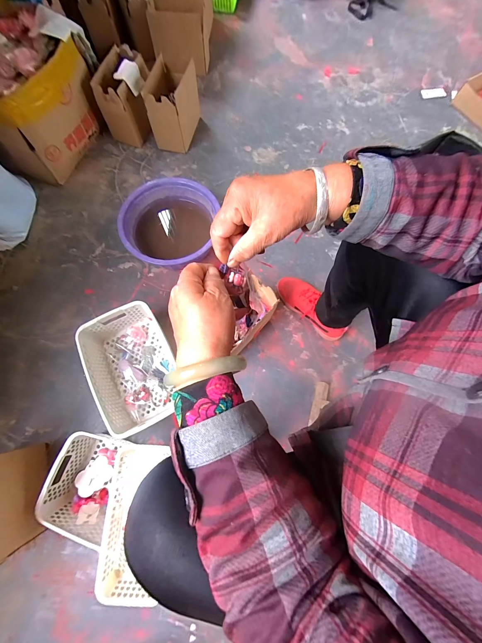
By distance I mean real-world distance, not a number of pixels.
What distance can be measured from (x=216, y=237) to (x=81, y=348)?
1.817 ft

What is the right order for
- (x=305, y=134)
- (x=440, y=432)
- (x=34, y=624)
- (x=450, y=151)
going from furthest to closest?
(x=305, y=134), (x=450, y=151), (x=34, y=624), (x=440, y=432)

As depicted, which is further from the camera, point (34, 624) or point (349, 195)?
point (34, 624)

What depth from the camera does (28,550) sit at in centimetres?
60.0

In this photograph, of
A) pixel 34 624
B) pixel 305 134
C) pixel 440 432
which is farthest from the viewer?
pixel 305 134

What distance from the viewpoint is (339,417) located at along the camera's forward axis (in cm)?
32.5

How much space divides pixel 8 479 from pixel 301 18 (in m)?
2.12

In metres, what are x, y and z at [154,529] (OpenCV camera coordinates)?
(-0.077, 0.186, 0.231)

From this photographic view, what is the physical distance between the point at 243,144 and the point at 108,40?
2.526 ft

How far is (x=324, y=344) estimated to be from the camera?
2.502ft

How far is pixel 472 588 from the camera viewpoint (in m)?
0.12

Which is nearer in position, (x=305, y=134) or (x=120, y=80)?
(x=120, y=80)

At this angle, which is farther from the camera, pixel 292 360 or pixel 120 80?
pixel 120 80

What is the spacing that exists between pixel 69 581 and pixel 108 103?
1346 millimetres

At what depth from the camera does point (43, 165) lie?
839mm

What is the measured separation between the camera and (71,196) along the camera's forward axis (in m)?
0.92

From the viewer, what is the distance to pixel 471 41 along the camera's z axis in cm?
120.3

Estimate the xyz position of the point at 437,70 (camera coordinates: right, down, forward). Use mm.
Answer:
(847, -1082, 1117)

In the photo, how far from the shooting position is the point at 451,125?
1.02m

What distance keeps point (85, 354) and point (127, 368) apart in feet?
0.35

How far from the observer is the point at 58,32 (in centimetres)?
76.8

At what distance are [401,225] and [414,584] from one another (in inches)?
10.79

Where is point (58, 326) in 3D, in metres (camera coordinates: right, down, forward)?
(-0.540, 0.015, 0.767)
